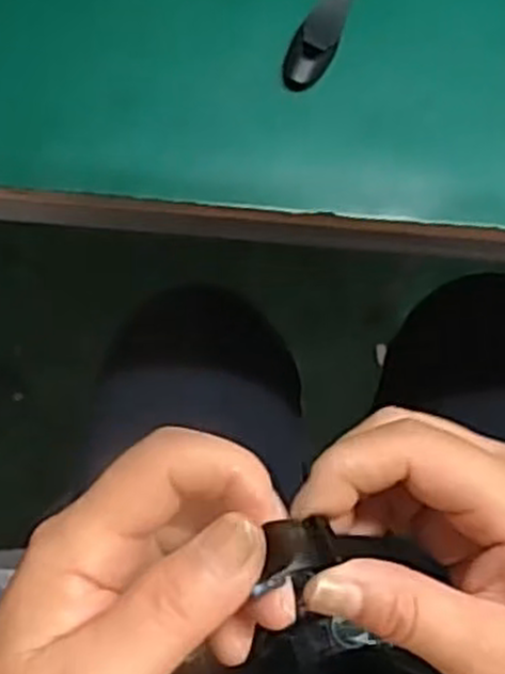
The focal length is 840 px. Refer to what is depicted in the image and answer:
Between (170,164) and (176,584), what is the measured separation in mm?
187

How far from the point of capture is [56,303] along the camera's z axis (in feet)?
3.443

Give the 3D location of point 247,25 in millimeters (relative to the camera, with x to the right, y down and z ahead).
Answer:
(-2, -130, 352)

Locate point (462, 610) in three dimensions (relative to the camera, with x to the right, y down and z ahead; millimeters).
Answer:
(57, 75, 230)

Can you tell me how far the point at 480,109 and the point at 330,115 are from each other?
63 millimetres

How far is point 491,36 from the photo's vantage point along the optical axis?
1.187 feet

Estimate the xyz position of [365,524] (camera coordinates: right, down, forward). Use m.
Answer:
(0.035, 0.058, 0.261)

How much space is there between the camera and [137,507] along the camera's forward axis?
0.697 ft

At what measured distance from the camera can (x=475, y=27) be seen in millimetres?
363

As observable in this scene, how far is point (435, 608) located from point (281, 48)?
230 mm

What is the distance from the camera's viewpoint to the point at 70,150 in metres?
0.337

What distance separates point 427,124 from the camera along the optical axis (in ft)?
1.138

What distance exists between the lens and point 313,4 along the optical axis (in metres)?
0.353

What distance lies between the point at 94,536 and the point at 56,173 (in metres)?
0.174

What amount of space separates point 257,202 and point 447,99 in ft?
0.303

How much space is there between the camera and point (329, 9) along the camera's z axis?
1.149 ft

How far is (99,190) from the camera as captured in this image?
33.3 centimetres

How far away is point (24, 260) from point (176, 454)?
2.908 feet
